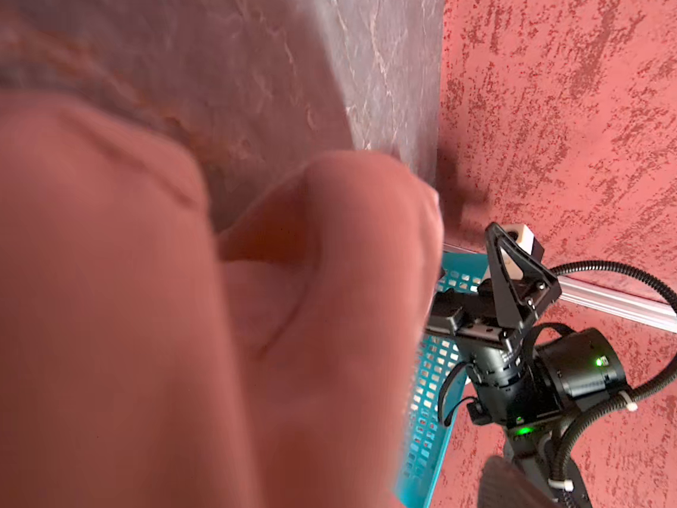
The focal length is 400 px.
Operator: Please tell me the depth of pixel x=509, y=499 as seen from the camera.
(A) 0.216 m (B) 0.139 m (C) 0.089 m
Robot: (C) 0.089 m
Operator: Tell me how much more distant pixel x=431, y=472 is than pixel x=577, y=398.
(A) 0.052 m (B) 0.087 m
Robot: (B) 0.087 m
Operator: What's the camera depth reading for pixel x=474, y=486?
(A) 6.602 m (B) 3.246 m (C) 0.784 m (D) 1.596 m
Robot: (C) 0.784 m
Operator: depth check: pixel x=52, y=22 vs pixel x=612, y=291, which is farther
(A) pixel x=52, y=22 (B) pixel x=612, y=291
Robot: (B) pixel x=612, y=291
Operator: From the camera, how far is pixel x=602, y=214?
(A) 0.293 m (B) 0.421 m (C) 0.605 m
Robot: (C) 0.605 m
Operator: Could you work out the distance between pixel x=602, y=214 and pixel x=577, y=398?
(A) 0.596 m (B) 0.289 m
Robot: (B) 0.289 m
